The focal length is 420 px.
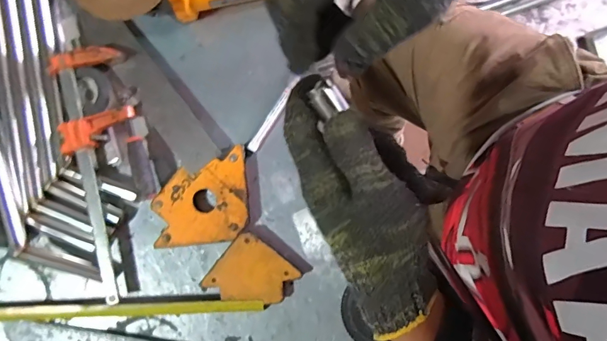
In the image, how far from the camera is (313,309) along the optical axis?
487 millimetres

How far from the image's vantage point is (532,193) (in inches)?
12.46

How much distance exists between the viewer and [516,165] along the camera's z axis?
35.8 cm

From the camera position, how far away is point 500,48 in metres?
0.529

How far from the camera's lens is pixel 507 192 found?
0.354 m

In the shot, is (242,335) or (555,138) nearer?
(555,138)

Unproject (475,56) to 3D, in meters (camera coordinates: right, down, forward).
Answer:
(0.217, -0.144, 0.532)

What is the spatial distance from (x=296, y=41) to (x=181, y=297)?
0.353 metres

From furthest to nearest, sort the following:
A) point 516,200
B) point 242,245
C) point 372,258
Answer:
point 242,245, point 516,200, point 372,258

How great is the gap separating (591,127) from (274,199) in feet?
1.050

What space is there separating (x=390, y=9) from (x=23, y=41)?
0.486 metres

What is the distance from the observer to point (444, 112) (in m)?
0.551

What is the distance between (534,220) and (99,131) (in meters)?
0.446

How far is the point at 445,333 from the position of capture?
30.5 centimetres

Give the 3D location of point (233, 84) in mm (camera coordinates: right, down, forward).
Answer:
(-85, -105, 513)

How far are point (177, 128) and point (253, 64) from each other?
0.119 meters

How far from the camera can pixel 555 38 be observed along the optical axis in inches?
18.75

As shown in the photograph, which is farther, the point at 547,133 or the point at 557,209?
the point at 547,133

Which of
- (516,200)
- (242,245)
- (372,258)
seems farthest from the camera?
(242,245)

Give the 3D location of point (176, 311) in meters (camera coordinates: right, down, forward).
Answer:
(-0.147, 0.163, 0.487)

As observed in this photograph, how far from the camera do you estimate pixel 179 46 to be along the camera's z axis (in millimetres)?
516

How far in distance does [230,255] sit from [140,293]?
122 millimetres

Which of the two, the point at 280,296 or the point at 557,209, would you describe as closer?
the point at 557,209
